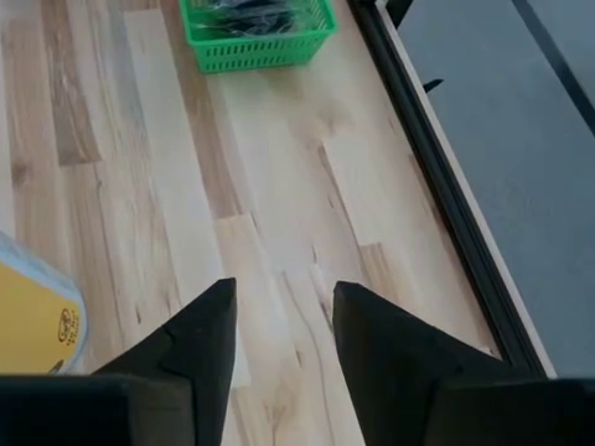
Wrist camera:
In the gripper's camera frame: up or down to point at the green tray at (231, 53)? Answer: up
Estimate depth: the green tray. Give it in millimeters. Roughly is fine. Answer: 409
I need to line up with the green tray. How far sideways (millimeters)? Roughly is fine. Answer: left: 29
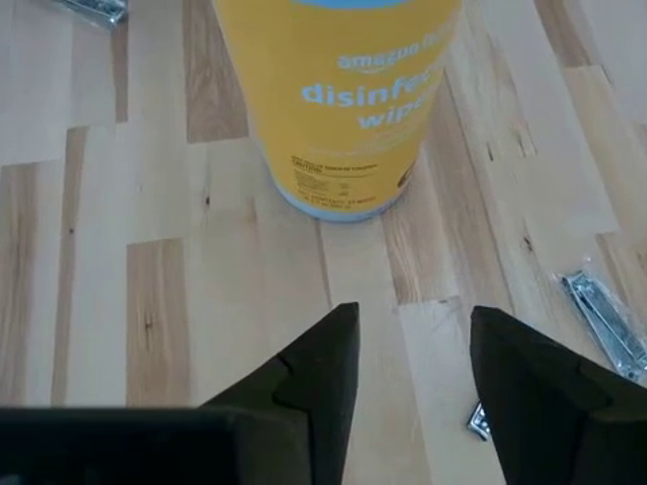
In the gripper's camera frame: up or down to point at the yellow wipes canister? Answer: up
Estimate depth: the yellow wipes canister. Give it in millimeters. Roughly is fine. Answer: 162
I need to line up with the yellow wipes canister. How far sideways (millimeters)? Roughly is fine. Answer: left: 24
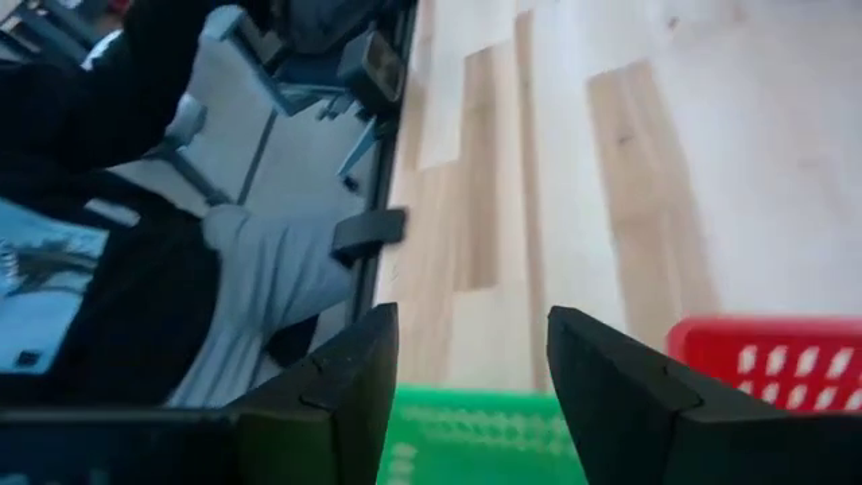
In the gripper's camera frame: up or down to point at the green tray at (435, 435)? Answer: down
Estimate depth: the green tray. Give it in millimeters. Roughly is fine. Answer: 174
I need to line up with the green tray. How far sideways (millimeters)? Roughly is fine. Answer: left: 9
